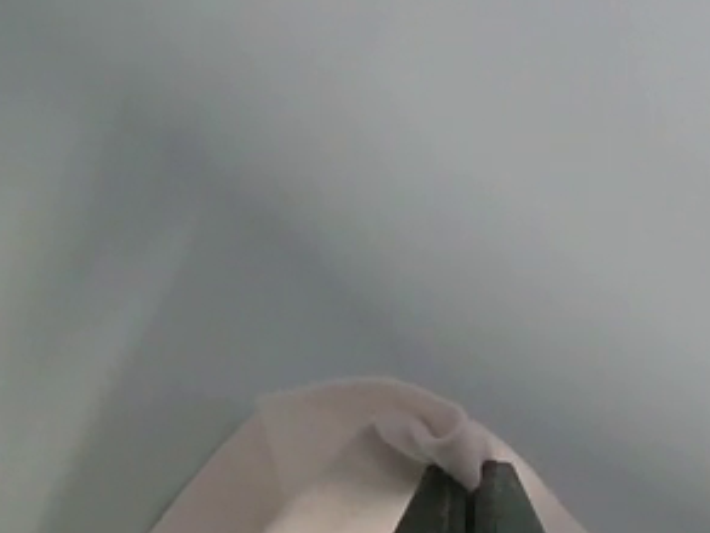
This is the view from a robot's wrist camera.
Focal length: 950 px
Q: Compare the depth of the pinched cloth near 425,434 and point 190,151; which is closer to the camera? Reply in plain English.
A: Should be the pinched cloth near 425,434.
Q: What is the distance between the camera and point 124,1, in centimeters? Reply in plain English.
A: Its depth is about 19.5 centimeters.
Q: 43 centimeters — is point 216,386 closer than that to the camera? Write 1 for yes and 0 for no.
A: 1
Q: I want to know how far point 577,367 is from the camera. Give it in centimeters. Reply in plain English.
A: The depth is 28.2 centimeters.
Q: Camera-wise, point 352,299 or point 168,531, which is closer? Reply in plain English.
A: The closer one is point 168,531.
